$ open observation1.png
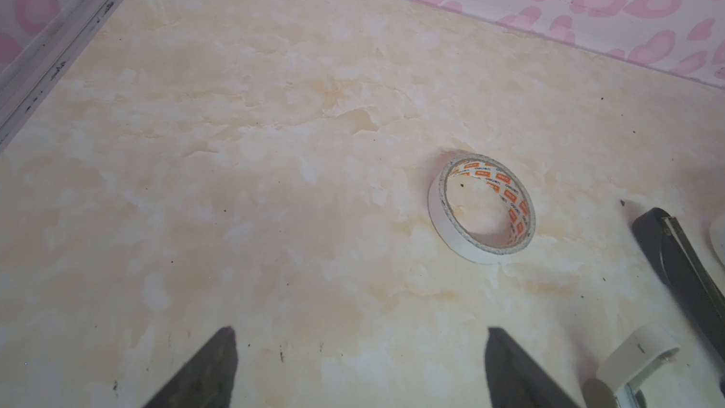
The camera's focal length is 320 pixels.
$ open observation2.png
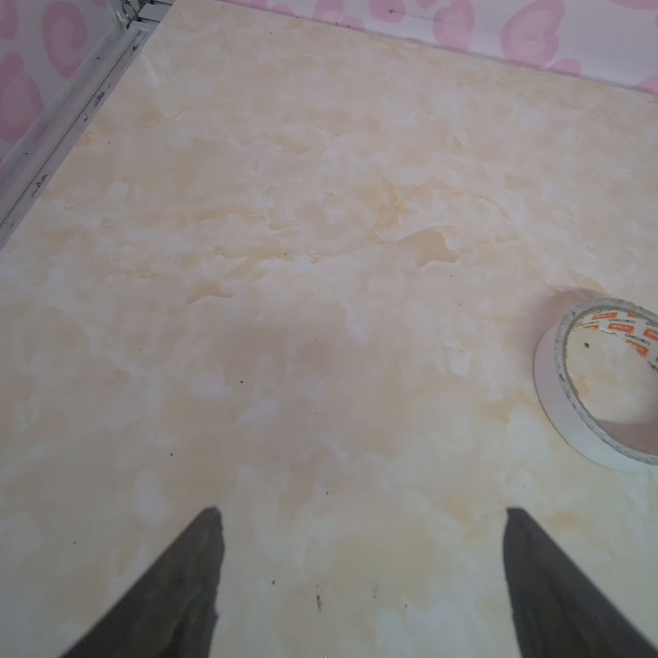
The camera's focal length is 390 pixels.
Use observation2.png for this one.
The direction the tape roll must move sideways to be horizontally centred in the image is left.
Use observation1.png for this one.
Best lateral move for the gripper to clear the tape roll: left.
